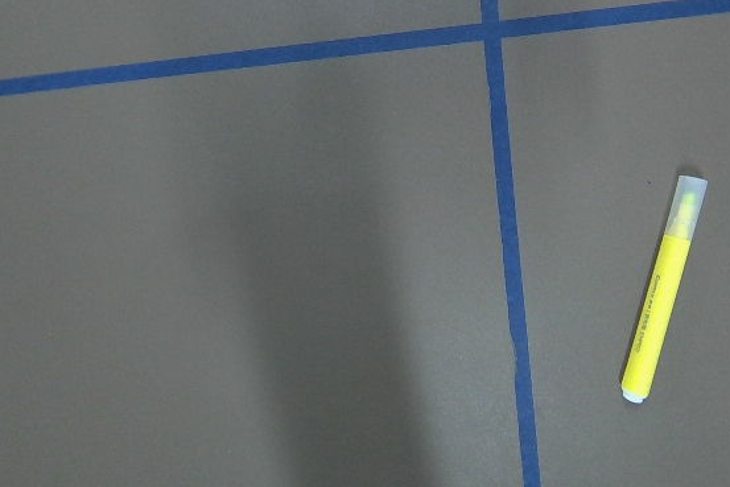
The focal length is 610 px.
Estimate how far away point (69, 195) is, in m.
0.377
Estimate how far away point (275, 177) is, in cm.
36.9
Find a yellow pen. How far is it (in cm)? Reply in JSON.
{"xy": [664, 289], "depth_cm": 34.7}
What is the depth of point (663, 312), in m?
0.348
